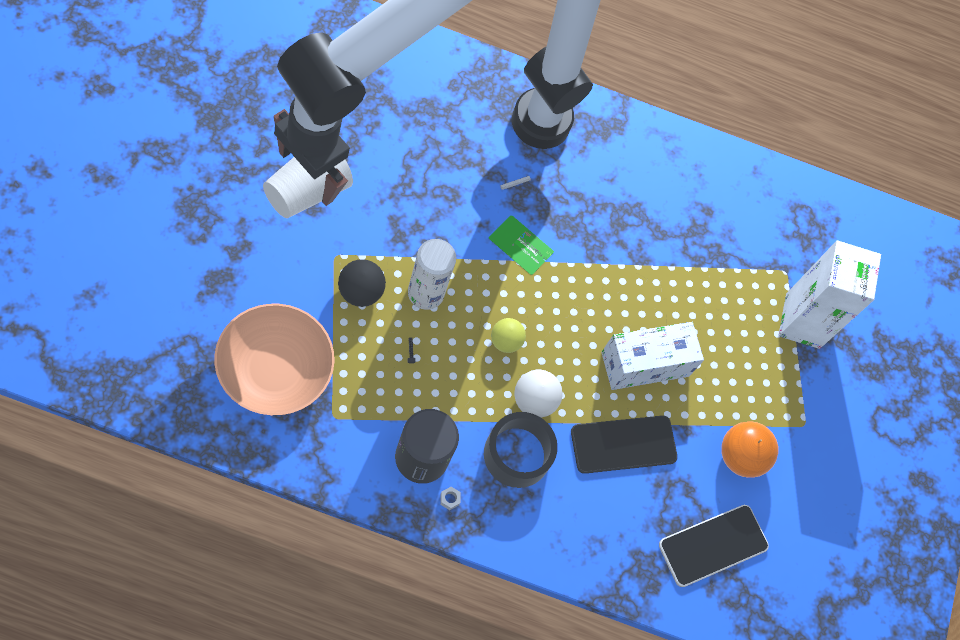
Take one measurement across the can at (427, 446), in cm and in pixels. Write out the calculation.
True size ≈ 7.1 cm
Edge pixels: (402, 434), (451, 458)
Apparent size = √((451 − 402)² + (458 − 434)²) = 55 px
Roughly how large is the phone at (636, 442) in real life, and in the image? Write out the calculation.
True size ≈ 14.4 cm
Edge pixels: (574, 449), (673, 438)
Apparent size = √((673 − 574)² + (449 − 438)²) = 100 px
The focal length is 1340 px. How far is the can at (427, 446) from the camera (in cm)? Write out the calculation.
Distance from the camera = focal length × true size ÷ apparent size = 1340 × 7.1 ÷ 55 = 173.0 cm
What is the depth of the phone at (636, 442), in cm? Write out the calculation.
Distance from the camera = focal length × true size ÷ apparent size = 1340 × 14.4 ÷ 100 = 193.0 cm
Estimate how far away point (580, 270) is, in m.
1.976
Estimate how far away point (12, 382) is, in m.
1.786
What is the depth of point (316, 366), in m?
1.843
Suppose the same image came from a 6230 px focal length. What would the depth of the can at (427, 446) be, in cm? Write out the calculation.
Distance from the camera = focal length × true size ÷ apparent size = 6230 × 7.1 ÷ 55 = 804.2 cm
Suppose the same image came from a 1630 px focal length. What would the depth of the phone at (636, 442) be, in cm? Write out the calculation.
Distance from the camera = focal length × true size ÷ apparent size = 1630 × 14.4 ÷ 100 = 234.7 cm
